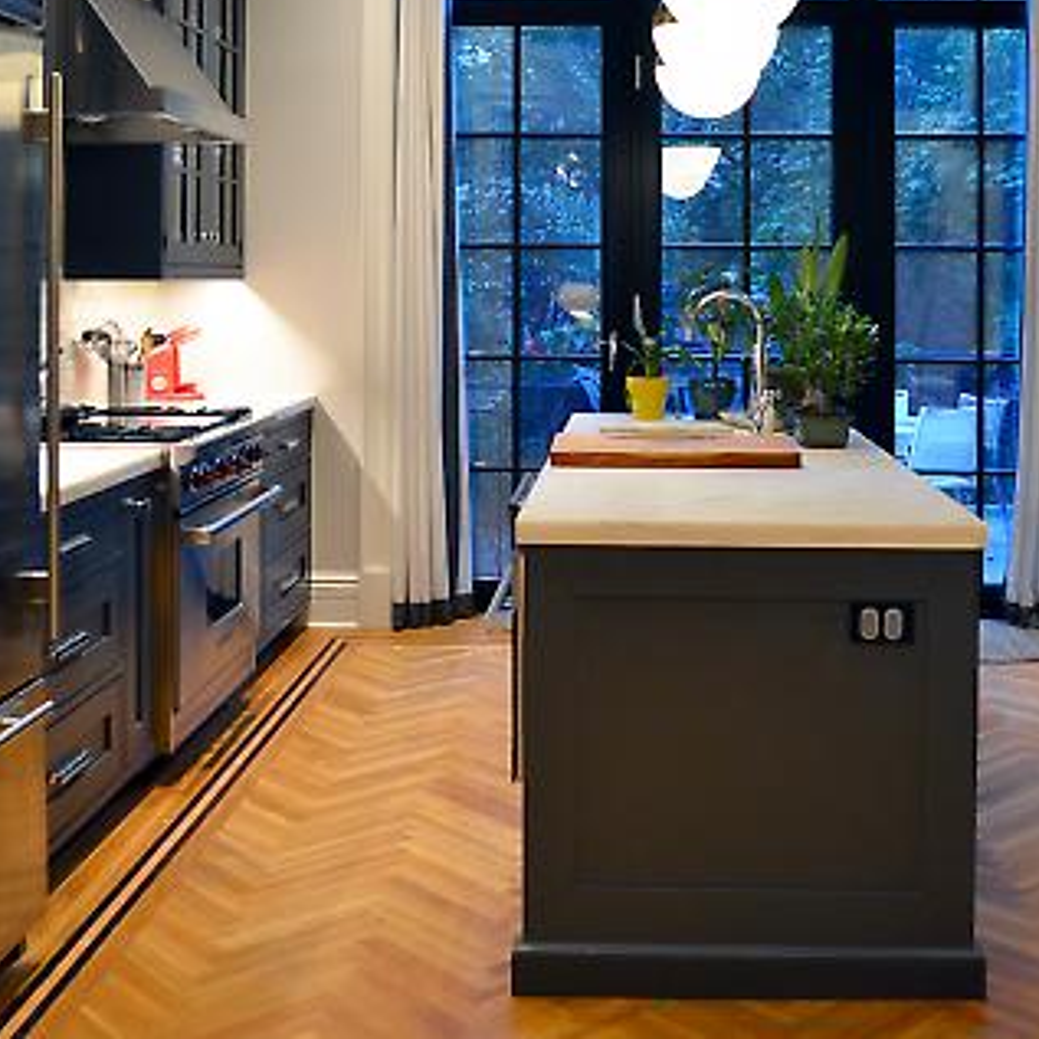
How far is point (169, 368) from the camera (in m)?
6.11
